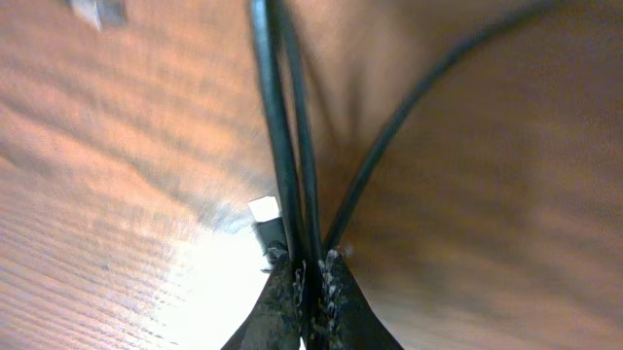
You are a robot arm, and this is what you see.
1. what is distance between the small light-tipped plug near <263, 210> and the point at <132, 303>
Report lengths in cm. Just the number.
6.3
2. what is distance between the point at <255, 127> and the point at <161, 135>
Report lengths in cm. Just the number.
3.7
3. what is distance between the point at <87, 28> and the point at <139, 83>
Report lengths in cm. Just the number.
3.2
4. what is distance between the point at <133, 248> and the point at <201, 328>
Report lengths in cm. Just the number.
4.0
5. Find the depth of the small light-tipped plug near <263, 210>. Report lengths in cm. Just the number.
11.6
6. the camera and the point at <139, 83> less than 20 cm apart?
yes
